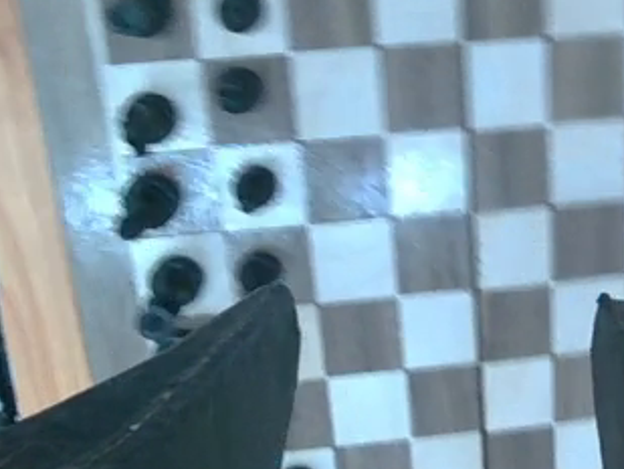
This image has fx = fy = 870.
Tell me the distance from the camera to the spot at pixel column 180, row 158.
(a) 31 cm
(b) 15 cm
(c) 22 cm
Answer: (a)
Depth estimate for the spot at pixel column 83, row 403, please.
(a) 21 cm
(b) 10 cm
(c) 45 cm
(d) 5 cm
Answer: (b)
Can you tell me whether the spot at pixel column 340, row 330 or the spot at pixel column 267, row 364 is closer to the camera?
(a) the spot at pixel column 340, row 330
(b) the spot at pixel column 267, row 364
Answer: (b)
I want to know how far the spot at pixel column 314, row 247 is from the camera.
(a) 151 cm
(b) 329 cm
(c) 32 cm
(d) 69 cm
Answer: (c)
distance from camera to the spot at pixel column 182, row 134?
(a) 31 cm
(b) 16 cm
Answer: (a)
